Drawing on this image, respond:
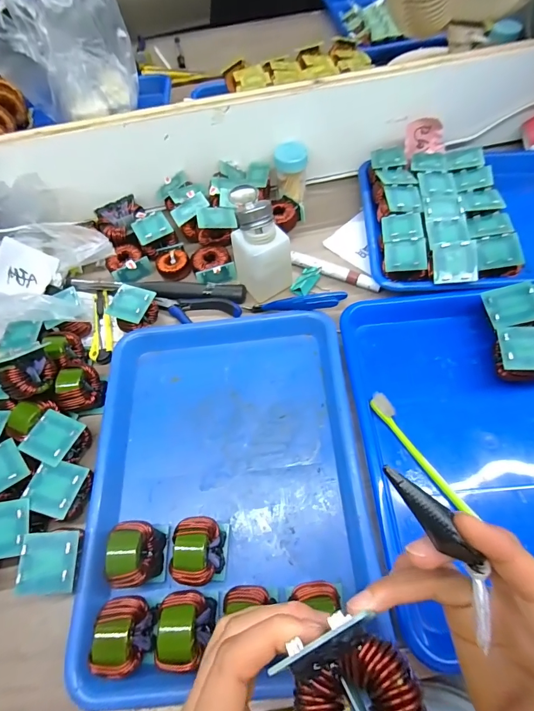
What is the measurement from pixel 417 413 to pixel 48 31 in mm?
715

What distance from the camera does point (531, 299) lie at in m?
0.368

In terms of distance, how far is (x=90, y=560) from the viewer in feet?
0.989

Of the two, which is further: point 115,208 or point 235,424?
point 115,208

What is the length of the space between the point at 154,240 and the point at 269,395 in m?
0.262

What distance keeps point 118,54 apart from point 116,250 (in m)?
0.401

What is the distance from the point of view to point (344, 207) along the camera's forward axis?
0.536m

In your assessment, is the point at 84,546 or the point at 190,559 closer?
the point at 190,559

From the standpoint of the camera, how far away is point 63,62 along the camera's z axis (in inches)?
21.79

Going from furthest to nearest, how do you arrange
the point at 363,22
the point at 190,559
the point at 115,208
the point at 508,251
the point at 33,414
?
the point at 363,22
the point at 115,208
the point at 508,251
the point at 33,414
the point at 190,559

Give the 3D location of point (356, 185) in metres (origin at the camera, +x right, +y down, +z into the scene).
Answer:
(0.134, -0.252, 0.542)

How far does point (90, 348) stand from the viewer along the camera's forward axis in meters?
0.429

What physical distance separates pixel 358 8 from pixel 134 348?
2.942 feet

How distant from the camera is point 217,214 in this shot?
1.556 feet

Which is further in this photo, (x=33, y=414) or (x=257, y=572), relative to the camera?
(x=33, y=414)

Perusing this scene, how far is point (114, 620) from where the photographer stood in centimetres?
26.2

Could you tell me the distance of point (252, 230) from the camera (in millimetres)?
400

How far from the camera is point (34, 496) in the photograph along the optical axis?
1.035ft

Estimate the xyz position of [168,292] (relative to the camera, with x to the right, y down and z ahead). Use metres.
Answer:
(-0.126, -0.080, 0.461)

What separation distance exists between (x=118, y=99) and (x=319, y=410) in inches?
24.94

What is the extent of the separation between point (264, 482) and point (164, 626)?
0.444ft

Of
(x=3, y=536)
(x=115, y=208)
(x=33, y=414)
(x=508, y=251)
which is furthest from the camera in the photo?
(x=115, y=208)

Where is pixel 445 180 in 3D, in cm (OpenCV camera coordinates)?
(23.7, -23.3, 48.5)
